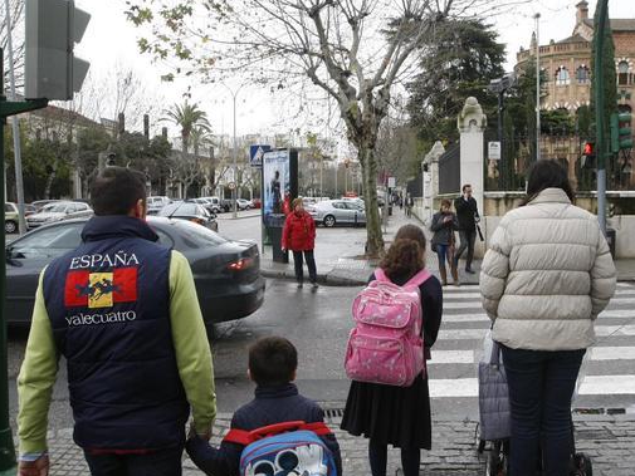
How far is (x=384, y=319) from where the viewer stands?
3612 mm

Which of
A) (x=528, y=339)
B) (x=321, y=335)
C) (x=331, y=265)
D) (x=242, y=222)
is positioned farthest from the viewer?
(x=242, y=222)

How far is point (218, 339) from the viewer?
8.90 meters

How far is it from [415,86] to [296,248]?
1102cm

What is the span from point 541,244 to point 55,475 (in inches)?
125

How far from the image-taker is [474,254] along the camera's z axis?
17.6m

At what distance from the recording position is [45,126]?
4524 centimetres

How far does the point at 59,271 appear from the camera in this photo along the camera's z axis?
276 centimetres

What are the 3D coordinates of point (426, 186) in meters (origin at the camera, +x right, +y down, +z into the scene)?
(5.11, -2.40, 34.77)

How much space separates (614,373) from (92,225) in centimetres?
561

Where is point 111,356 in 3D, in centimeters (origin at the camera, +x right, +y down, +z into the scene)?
(-71, 41, 268)

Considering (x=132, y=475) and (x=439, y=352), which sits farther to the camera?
(x=439, y=352)

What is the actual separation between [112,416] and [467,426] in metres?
3.24

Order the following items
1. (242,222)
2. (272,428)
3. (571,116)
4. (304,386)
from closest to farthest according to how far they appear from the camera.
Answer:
(272,428) < (304,386) < (242,222) < (571,116)

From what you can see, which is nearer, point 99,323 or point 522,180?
point 99,323

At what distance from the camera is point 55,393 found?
22.0 ft

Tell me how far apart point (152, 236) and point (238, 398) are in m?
3.83

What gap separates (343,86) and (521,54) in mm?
52762

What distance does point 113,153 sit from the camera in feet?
156

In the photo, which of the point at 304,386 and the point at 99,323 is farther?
the point at 304,386

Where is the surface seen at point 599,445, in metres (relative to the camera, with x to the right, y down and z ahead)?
(1.85, 1.37, 4.80)

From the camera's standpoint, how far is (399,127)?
5018 centimetres

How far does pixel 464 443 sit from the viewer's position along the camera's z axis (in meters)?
4.92
